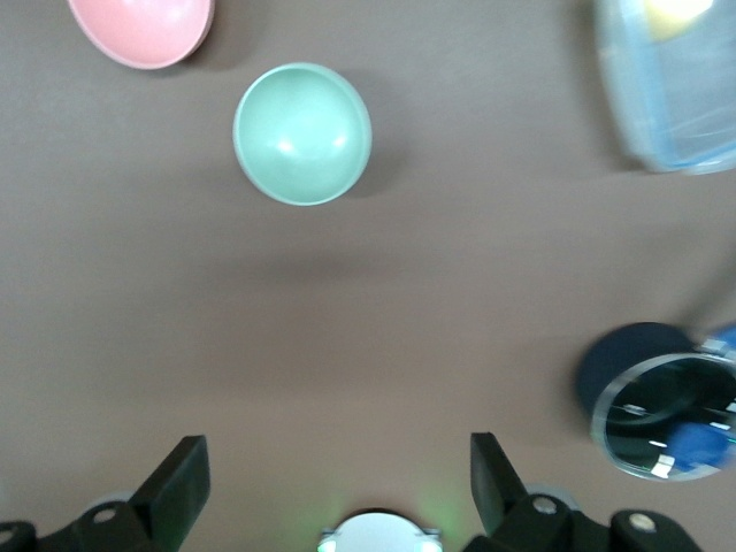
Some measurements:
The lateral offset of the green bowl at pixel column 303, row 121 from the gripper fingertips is 6 cm to the left.
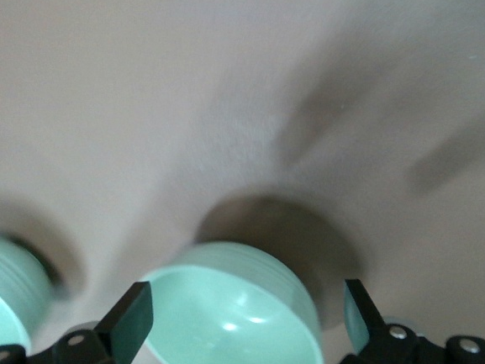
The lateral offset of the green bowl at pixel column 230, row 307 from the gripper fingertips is 2 cm to the left.
